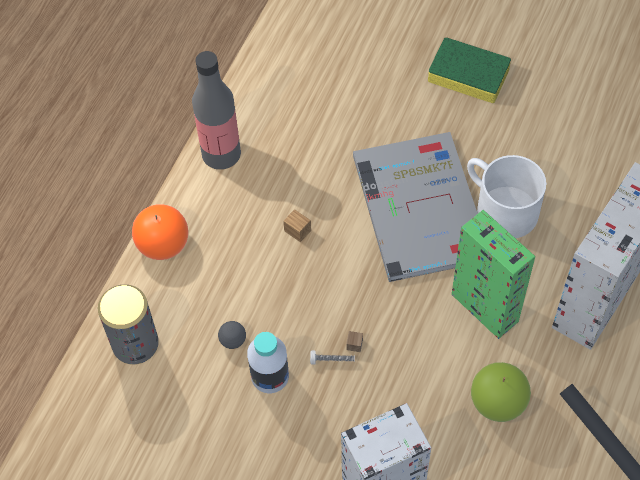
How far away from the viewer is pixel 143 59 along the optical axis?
118.49 inches

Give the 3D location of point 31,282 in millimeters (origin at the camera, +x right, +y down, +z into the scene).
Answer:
(-612, 90, 2721)

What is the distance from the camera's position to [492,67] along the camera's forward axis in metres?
1.989

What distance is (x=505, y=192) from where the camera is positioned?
1.907m

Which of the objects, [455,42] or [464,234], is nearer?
[464,234]

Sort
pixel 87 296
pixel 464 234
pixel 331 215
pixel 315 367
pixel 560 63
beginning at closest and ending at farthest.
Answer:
pixel 464 234, pixel 315 367, pixel 331 215, pixel 560 63, pixel 87 296

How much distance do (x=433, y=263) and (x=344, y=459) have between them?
0.356 metres

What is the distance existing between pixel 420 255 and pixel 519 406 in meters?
0.280

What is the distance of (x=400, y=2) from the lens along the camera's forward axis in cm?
209.8

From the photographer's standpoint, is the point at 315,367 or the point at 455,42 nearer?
the point at 315,367

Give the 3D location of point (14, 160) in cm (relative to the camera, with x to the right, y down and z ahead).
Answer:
(-68.6, -17.8, 287.6)

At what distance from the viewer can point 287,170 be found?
1.940 meters

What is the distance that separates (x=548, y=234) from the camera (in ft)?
6.151

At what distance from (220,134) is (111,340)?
346mm

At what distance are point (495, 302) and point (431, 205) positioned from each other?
0.733 ft

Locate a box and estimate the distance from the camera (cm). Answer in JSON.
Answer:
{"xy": [603, 266], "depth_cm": 160.1}

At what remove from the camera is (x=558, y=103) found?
6.530ft

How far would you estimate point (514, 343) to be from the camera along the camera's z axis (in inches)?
70.44
